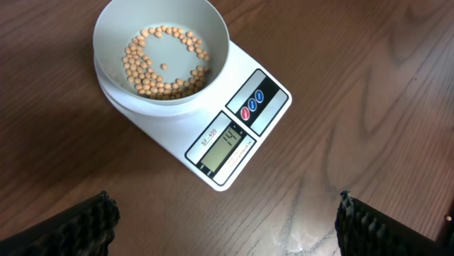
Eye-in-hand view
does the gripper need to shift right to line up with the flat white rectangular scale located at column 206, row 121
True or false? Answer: false
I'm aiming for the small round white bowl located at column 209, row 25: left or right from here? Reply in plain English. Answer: With respect to the fingers, the small round white bowl located at column 209, row 25 is located on the left.
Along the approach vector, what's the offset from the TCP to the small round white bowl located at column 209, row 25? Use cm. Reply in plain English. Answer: Along the tool axis, the small round white bowl located at column 209, row 25 sits beyond the tool tip by 19.0 cm.
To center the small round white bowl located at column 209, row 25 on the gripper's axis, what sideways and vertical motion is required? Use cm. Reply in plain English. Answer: The alignment correction needed for the small round white bowl located at column 209, row 25 in the gripper's frame is 2.0 cm left and 6.2 cm up.
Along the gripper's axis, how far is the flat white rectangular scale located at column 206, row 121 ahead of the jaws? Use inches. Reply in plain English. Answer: The approach-axis offset between the TCP and the flat white rectangular scale located at column 206, row 121 is 6.6 in.
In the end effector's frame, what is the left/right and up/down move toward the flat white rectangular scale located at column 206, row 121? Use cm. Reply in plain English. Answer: The alignment correction needed for the flat white rectangular scale located at column 206, row 121 in the tool frame is 2.6 cm left and 3.7 cm down.
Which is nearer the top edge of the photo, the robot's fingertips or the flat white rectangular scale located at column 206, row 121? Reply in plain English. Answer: The flat white rectangular scale located at column 206, row 121 is closer to the top edge than the robot's fingertips.
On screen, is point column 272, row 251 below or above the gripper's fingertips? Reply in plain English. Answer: In the photo, point column 272, row 251 is below the gripper's fingertips.
